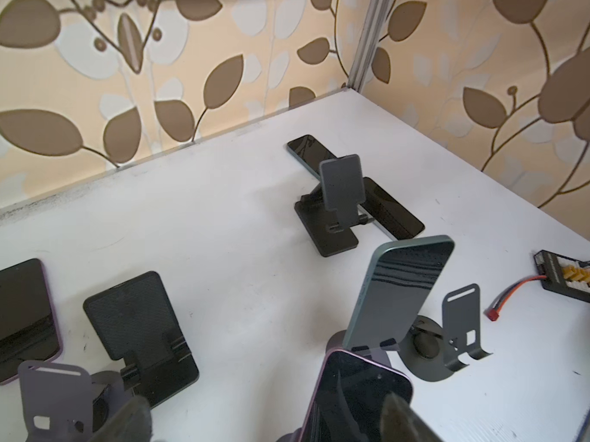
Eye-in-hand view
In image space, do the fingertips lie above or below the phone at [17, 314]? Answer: below
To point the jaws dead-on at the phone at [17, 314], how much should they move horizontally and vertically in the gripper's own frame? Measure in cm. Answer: left: 31.0 centimetres, then down: 14.3 centimetres
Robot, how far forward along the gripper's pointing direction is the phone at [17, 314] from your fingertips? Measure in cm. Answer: 22.0 centimetres
